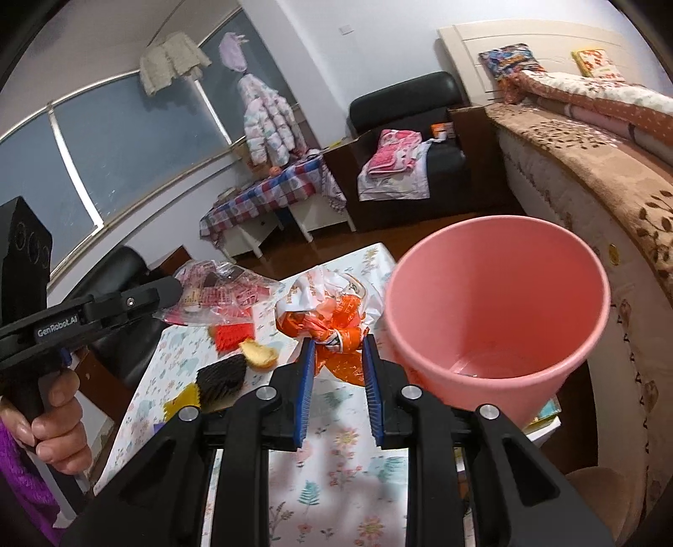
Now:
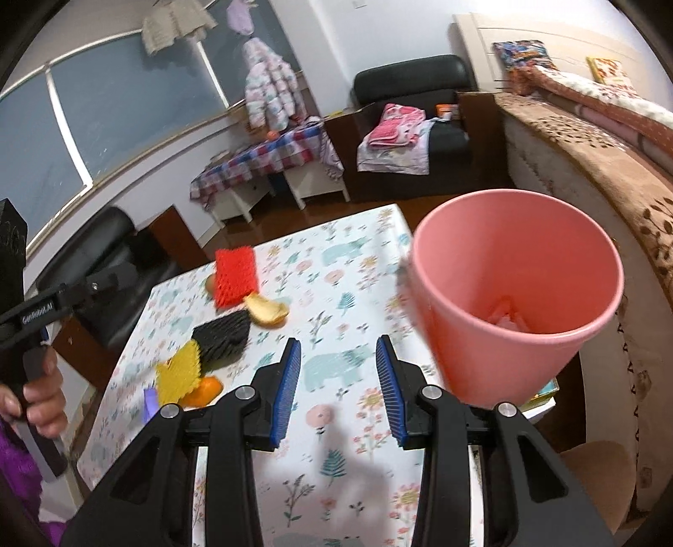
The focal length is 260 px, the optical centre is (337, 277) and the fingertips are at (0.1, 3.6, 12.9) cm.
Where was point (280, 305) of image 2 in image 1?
[271, 350]
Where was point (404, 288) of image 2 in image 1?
[381, 332]
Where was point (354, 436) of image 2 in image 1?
[328, 470]
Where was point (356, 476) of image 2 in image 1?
[329, 505]
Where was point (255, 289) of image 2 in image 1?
[251, 334]
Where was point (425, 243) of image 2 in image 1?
[400, 286]
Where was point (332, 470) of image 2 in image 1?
[308, 499]
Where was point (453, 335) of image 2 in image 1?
[426, 382]
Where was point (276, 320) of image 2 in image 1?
[268, 364]
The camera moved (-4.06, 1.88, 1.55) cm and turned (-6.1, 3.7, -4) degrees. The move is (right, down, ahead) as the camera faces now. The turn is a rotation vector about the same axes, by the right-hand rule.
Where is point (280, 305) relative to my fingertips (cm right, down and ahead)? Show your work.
In image 1: (271, 350)
Lens distortion: too large to triangulate
Estimated depth ~ 29.1 cm
Right of the camera = (x - centre x) * depth / focal length = (280 - 337) * 29.1 / 260 = -6.4 cm
Down from the camera = (y - centre y) * depth / focal length = (305 - 277) * 29.1 / 260 = 3.1 cm
Offset = (right, down, depth) - fingertips = (-6.4, 3.1, 29.1) - (0.1, 3.6, 12.9) = (-6.5, -0.5, 16.2) cm
Between the fingers? no
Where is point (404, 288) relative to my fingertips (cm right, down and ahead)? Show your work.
In image 1: (381, 332)
Lens distortion: small
Without the rotation = (381, 332) rotated by (6.1, -3.7, 4) degrees = (360, 306)
Parallax in x = 360 - 404 = -44 px
Pixels from centre = 360 - 337 = 23 px
Depth = (focal length * move right - pixels from centre * move ahead) / parallax = (260 * (-4.06) - 23 * 1.55) / (-44) = (-1055.6 - 35.65) / (-44) = -1091.25 / (-44) = 24.8 cm
Right of the camera ~ 6.5 cm
Down from the camera ~ 1.0 cm
Offset = (right, down, depth) - fingertips = (6.5, 1.0, 24.8) - (0.1, 3.6, 12.9) = (6.4, -2.6, 11.9) cm
Between the fingers? no
